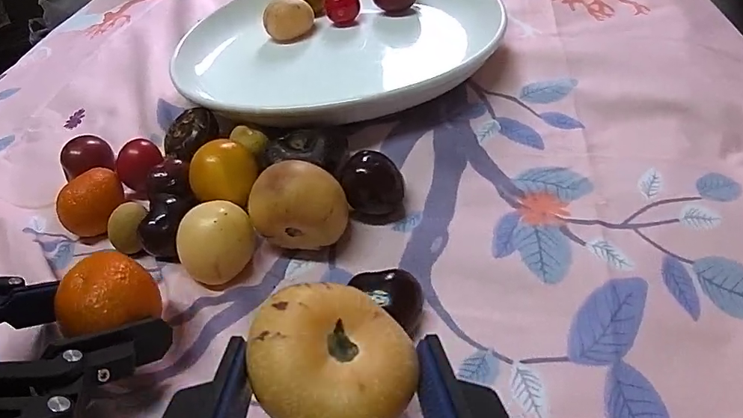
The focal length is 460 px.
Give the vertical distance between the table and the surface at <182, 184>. It's 0.6 inches up.
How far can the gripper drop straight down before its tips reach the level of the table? The drop is 1.8 inches.
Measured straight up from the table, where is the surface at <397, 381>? It's 2.3 inches up.
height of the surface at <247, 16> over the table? Its height is 0.6 inches.
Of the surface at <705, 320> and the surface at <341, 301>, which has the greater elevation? It's the surface at <341, 301>.
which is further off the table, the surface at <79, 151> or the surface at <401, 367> It's the surface at <401, 367>.
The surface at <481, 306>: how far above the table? It's 0.0 inches up.
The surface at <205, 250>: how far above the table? It's 0.9 inches up.
